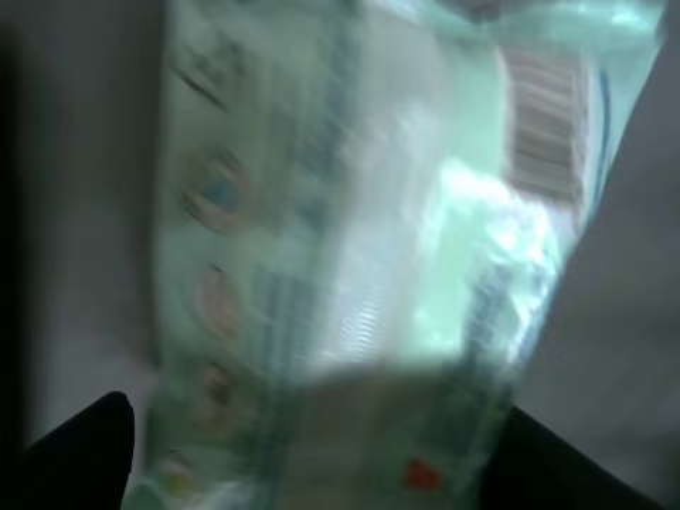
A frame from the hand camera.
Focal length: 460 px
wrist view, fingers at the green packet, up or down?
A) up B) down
A
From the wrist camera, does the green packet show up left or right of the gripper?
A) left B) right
B
